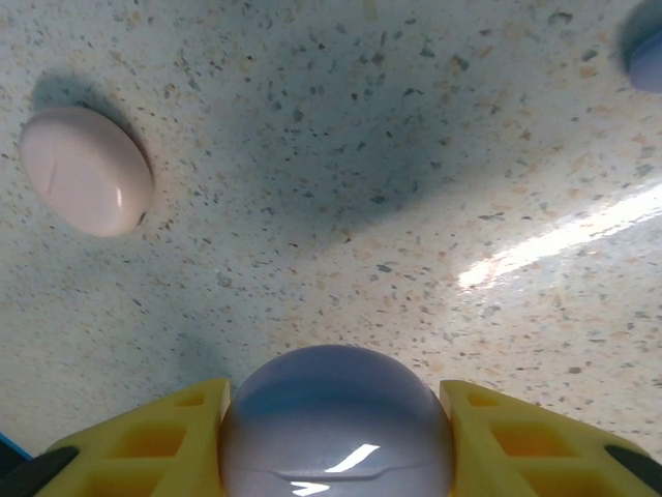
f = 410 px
Now determine: the purple case at (336, 430) or the surface at (233, 201), which is farther from the camera?
the surface at (233, 201)
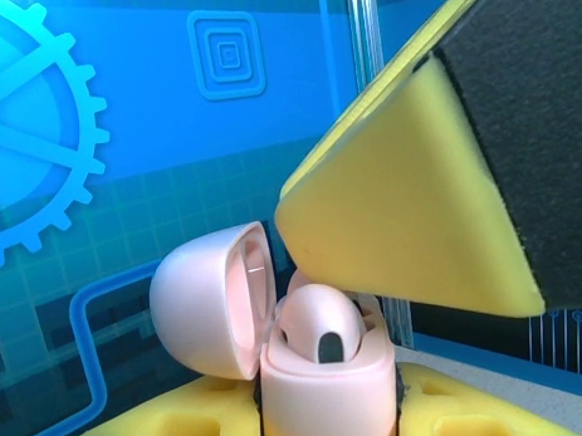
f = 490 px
Now determine: the surface at (375, 116) or the surface at (259, 261), which is farther from the camera?
the surface at (259, 261)
